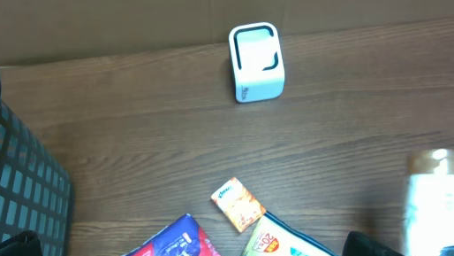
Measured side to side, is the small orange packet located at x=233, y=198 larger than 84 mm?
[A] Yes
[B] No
B
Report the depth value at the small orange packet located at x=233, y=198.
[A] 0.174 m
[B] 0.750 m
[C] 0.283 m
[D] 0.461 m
D
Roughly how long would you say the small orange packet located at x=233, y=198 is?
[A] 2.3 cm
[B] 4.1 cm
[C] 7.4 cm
C
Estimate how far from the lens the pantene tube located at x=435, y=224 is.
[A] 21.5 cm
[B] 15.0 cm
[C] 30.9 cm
C
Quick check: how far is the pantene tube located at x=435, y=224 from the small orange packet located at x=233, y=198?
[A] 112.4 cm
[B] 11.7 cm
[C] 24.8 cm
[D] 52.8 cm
C
